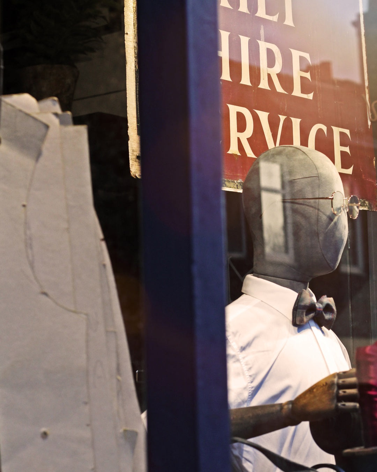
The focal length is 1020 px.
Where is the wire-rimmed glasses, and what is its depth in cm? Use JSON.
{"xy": [335, 203], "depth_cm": 183.3}
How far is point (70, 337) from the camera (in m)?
1.293
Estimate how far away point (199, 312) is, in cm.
126.2
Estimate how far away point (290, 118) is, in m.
2.065
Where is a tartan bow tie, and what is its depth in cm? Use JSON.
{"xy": [313, 310], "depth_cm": 183.5}
